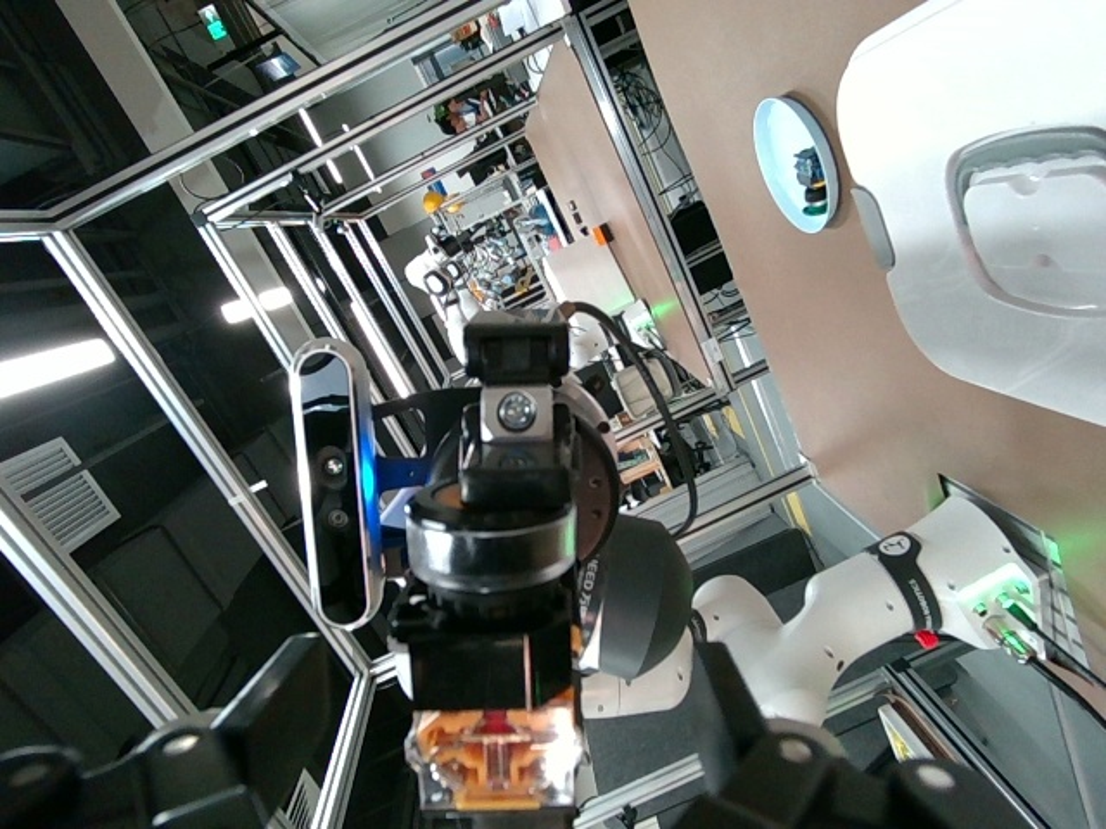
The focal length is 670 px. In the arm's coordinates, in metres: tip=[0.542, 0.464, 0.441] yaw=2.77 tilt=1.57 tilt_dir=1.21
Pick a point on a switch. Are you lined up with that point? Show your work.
Switch: pixel (493, 760)
Spot straight below the gripper: (581, 627)
Error right in the image ≈ 0.013 m, ignoring height (the point only appears left of the landing spot because of the viewpoint)
Error up in the image ≈ 0.016 m, ignoring height (the point only appears below the landing spot because of the viewpoint)
Image right, in the arm's axes = (cos(yaw), sin(yaw)) = (cos(2.77), sin(2.77)) = (-0.932, 0.363)
Image up, in the arm's axes = (-sin(yaw), cos(yaw)) = (-0.363, -0.932)
Move = error right · image right + error up · image up = 0.013 · (-0.932, 0.363) + 0.016 · (-0.363, -0.932) = (-0.018, -0.010) m
Target = tip + move = (0.542, 0.464) + (-0.018, -0.010) = (0.524, 0.454) m
Distance to move = √((-0.018)² + (-0.010)²) = 0.021 m
Lined up (within 0.02 m)? 0.021 ≥ 0.02, so no
